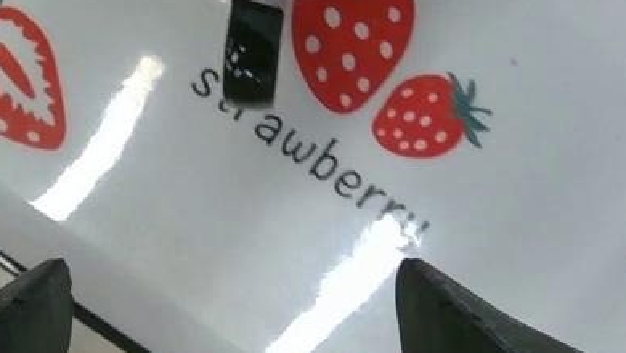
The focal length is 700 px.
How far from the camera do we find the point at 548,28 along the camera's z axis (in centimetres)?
26.8

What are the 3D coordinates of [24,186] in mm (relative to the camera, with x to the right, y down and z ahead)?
(-115, 4, 268)

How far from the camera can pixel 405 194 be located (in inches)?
10.93

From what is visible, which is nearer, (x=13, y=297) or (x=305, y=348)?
(x=13, y=297)

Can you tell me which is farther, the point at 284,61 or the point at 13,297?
the point at 284,61

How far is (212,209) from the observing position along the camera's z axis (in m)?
0.275

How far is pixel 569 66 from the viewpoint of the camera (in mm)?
271

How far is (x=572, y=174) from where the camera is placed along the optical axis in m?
0.279

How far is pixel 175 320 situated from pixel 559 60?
182mm

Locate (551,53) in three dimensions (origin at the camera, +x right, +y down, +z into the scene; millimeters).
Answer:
(89, -46, 270)

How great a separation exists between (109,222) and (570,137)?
0.183 meters

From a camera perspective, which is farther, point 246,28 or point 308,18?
point 308,18

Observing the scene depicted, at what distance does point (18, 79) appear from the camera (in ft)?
0.856

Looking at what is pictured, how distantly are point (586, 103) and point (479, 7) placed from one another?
2.20 inches

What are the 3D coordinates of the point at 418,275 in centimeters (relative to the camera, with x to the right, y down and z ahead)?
(2.0, 1.9, 13.4)

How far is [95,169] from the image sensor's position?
10.58 inches

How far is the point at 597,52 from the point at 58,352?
22.5 cm

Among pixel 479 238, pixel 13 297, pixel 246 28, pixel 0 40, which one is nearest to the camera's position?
pixel 13 297

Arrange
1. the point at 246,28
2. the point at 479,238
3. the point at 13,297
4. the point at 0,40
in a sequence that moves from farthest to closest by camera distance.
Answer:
the point at 479,238
the point at 0,40
the point at 246,28
the point at 13,297

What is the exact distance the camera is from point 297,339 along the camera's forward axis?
0.286 metres

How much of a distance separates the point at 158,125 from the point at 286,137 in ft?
0.165

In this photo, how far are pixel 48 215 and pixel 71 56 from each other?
6.4 centimetres

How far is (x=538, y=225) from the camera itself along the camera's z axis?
0.282 m
